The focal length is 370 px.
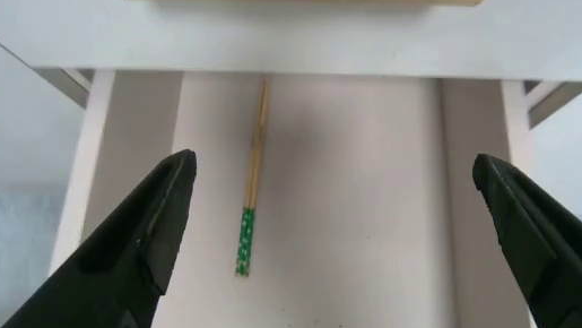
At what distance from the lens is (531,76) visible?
0.282 meters

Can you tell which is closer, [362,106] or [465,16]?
[465,16]

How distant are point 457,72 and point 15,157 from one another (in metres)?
0.532

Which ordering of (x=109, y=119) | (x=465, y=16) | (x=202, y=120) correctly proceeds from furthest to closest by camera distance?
(x=202, y=120) → (x=109, y=119) → (x=465, y=16)

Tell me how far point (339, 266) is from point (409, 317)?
0.091 metres

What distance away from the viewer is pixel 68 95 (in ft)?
1.105

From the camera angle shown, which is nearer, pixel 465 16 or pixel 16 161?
pixel 465 16

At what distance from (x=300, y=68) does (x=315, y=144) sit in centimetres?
18.5

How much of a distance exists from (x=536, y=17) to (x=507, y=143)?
0.354 ft

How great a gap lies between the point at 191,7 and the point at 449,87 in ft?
1.009

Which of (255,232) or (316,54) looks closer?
(316,54)

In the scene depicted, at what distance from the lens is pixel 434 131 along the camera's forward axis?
44.5 centimetres

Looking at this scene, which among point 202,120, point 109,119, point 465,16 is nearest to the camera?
point 465,16

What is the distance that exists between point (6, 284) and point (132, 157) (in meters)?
0.679

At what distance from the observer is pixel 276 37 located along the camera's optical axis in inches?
9.77

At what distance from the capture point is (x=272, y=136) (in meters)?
0.461

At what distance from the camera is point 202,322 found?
389mm

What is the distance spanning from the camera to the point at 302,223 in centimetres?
42.3

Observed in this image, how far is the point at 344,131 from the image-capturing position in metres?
0.460

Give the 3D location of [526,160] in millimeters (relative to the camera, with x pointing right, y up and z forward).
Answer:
(190, 3, 287)

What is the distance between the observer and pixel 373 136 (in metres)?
0.456

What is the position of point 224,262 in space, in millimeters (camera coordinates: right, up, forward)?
(-73, -109, 410)

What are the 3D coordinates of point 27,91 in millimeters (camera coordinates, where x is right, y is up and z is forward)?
(-223, 62, 325)
